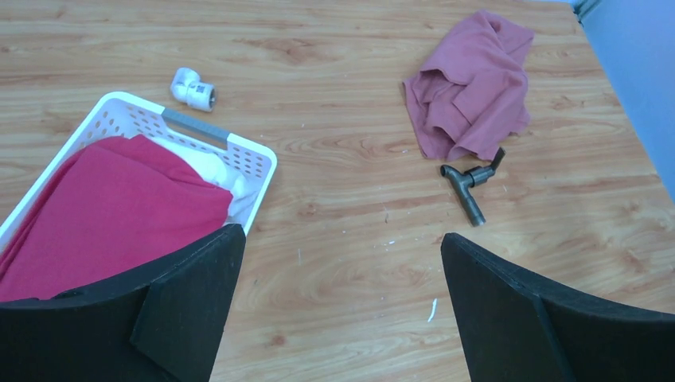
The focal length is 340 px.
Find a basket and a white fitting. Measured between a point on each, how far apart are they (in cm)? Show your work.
Basket: at (125, 115), depth ≈ 39.8 cm
White fitting: at (193, 91), depth ≈ 46.1 cm
Difference across the image ≈ 7.0 cm
Depth difference = 46.1 − 39.8 = 6.3 cm
Distance = √(difference across the image² + depth difference²) = √(7.0² + 6.3²) = 9.4 cm
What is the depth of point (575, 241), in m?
0.558
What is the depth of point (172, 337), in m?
0.091
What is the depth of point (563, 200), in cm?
58.2
